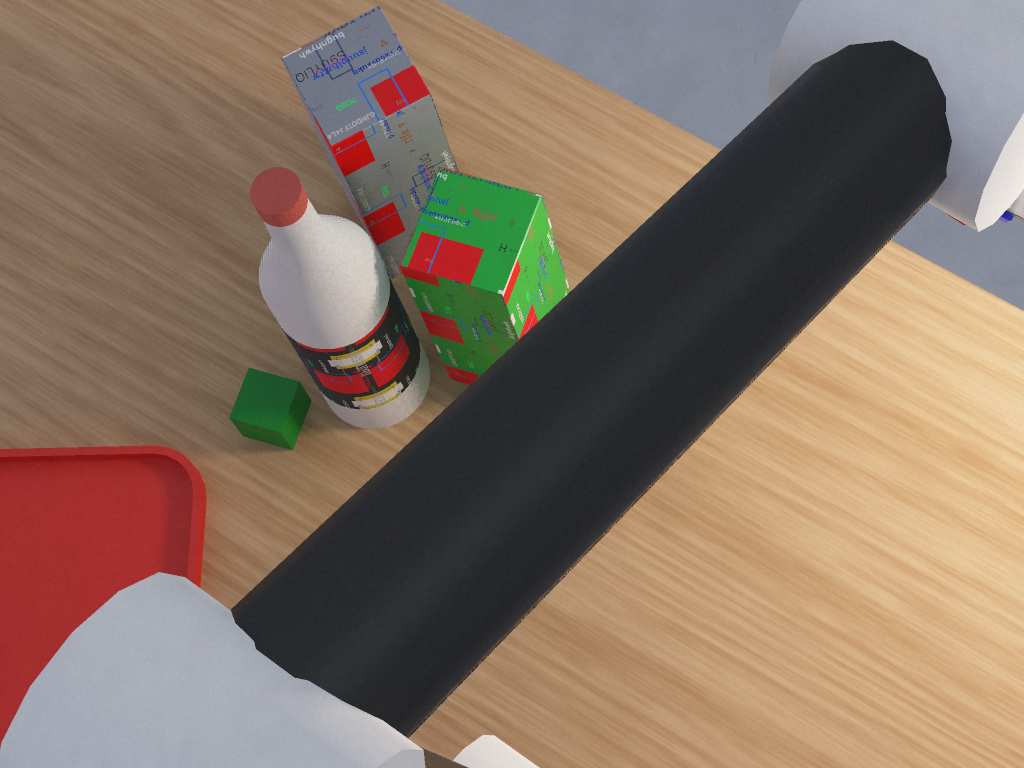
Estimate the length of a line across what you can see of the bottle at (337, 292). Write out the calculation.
True size ≈ 7.3 cm
Endpoints: (279, 322), (385, 269)
Apparent size = √((385 − 279)² + (322 − 269)²) = 119 px
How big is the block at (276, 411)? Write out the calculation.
True size ≈ 4.9 cm
Endpoints: (237, 396), (303, 421)
Apparent size = √((303 − 237)² + (421 − 396)²) = 71 px
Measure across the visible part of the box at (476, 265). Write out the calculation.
True size ≈ 9.7 cm
Endpoints: (413, 294), (552, 231)
Apparent size = √((552 − 413)² + (294 − 231)²) = 153 px
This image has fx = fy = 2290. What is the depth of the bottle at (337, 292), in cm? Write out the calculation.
Distance from the camera = focal length × true size / apparent size = 2290 × 7.3 / 119 = 140.5 cm
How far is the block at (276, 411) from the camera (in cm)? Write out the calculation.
Distance from the camera = focal length × true size / apparent size = 2290 × 4.9 / 71 = 158.0 cm
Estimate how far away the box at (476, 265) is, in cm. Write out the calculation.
Distance from the camera = focal length × true size / apparent size = 2290 × 9.7 / 153 = 145.2 cm
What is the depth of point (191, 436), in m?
1.590
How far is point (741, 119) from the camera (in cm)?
229.1
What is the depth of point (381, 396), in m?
1.522
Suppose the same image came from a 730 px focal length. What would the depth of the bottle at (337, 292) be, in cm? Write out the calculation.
Distance from the camera = focal length × true size / apparent size = 730 × 7.3 / 119 = 44.8 cm
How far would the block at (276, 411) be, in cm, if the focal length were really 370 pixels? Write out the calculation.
Distance from the camera = focal length × true size / apparent size = 370 × 4.9 / 71 = 25.5 cm
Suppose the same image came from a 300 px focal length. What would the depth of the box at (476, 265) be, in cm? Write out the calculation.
Distance from the camera = focal length × true size / apparent size = 300 × 9.7 / 153 = 19.0 cm
